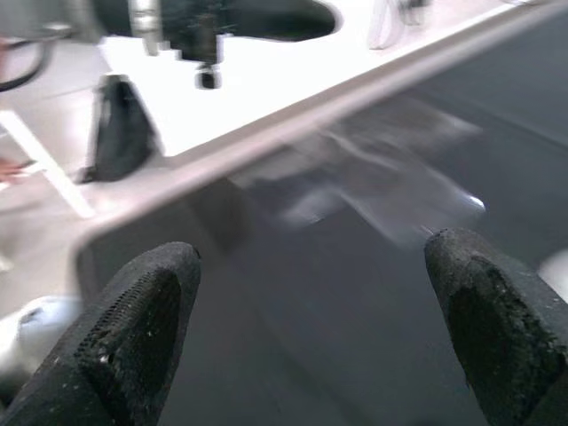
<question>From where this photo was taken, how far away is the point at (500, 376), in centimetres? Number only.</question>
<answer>6.8</answer>
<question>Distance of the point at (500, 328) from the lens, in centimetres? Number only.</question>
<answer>6.9</answer>
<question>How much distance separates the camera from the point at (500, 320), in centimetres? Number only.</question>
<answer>6.9</answer>
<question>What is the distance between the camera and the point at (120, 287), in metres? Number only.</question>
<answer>0.072</answer>
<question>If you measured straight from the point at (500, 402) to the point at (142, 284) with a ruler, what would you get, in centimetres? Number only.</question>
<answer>7.2</answer>
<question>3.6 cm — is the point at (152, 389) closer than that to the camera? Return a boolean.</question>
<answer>False</answer>
